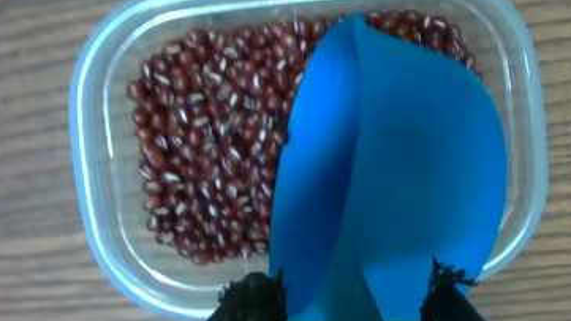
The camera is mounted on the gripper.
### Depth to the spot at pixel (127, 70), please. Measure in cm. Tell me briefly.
From the viewpoint of this photo, the spot at pixel (127, 70) is 19.1 cm away.

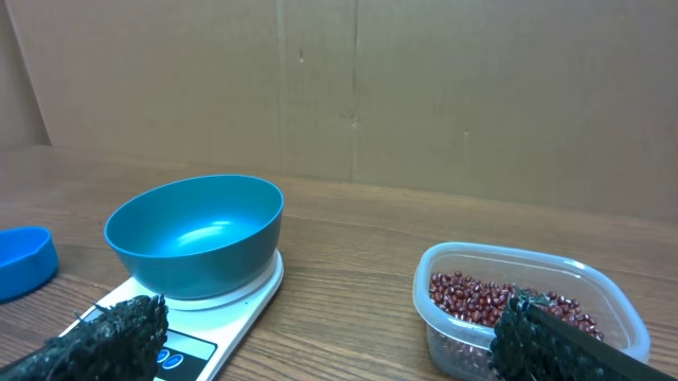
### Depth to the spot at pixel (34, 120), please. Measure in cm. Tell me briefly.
From the viewpoint of this photo, the spot at pixel (34, 120) is 87.1 cm away.

